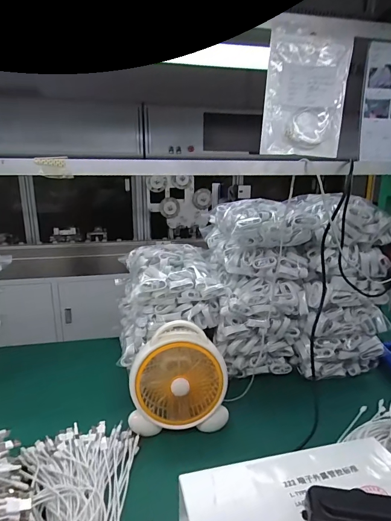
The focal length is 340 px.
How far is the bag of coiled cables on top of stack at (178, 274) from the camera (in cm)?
98.0
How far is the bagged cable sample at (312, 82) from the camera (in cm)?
58.8
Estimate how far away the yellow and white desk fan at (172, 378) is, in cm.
77.1
